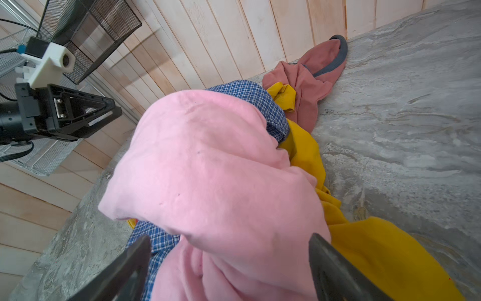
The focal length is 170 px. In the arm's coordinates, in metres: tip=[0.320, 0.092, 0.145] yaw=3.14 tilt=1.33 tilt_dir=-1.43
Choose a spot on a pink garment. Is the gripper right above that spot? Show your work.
Pink garment: at (208, 161)
Where the gripper would land: (227, 243)
Error right in the picture ≈ 0.000 m
Error up in the picture ≈ 0.039 m
Picture right, in the arm's axes = (cos(yaw), sin(yaw)) = (cos(3.14), sin(3.14)) = (-1.000, 0.002)
Picture up, in the arm's axes = (-sin(yaw), cos(yaw)) = (-0.002, -1.000)
Move = error right × picture right + error up × picture up = 0.000 × (-1.000, 0.002) + 0.039 × (-0.002, -1.000) = (0.000, -0.039) m
Target = tip + move = (0.320, 0.092) + (0.000, -0.039) = (0.320, 0.053) m
Length of the move = √(0.000² + (-0.039)²) = 0.039 m
Lined up (within 0.02 m)? 0.039 ≥ 0.02, so no
